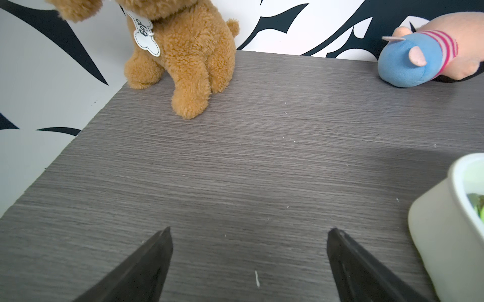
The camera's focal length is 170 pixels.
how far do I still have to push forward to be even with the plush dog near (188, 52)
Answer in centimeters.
approx. 17.8 cm
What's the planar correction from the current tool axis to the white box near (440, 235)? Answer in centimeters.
right by 14.6 cm, down by 2.7 cm
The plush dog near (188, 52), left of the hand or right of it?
left
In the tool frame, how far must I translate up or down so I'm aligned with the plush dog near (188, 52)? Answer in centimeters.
up by 9.0 cm
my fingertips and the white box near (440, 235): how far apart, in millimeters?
approx. 150 mm
